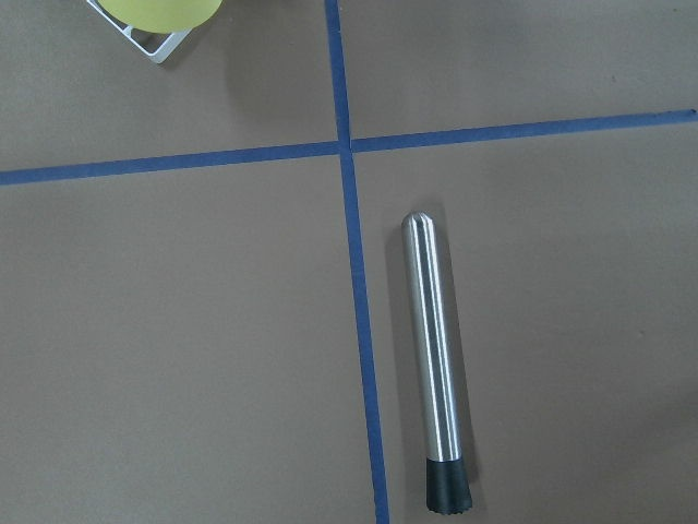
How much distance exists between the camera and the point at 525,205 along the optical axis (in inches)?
14.83

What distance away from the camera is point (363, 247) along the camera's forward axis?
0.372 m

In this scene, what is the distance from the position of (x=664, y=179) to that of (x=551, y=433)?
209 millimetres

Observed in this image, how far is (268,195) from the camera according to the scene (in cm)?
37.0

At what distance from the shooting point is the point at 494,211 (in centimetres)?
37.6

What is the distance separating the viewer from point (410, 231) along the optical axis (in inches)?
14.24

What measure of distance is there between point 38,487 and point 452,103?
410 millimetres

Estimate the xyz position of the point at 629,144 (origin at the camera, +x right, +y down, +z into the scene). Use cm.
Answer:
(21.0, -9.0, 38.0)

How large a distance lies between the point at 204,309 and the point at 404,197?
0.548ft

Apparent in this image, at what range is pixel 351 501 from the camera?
37.0 cm

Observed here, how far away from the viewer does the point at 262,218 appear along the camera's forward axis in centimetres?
37.0

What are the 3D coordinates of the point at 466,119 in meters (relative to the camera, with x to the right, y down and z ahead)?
(0.086, -0.108, 0.376)

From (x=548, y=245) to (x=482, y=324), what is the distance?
7.7 centimetres

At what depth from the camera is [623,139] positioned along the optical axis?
38.0cm

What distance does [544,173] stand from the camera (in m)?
0.377

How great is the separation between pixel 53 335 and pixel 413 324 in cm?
25.9

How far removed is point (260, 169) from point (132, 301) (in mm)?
133

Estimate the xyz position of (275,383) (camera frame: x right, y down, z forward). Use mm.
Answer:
(-54, 86, 369)
